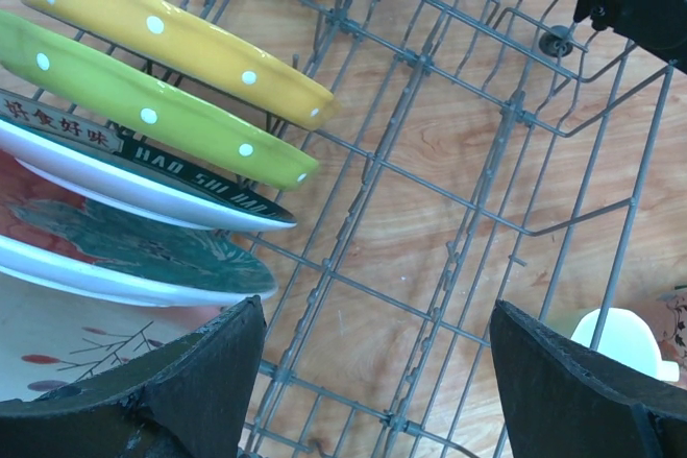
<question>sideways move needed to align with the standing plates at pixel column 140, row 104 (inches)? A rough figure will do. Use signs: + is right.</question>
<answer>-4</answer>
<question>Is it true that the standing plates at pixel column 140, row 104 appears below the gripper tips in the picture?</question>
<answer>no</answer>
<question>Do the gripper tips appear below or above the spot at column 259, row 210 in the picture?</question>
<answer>below</answer>
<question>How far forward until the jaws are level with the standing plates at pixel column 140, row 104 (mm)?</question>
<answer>96</answer>
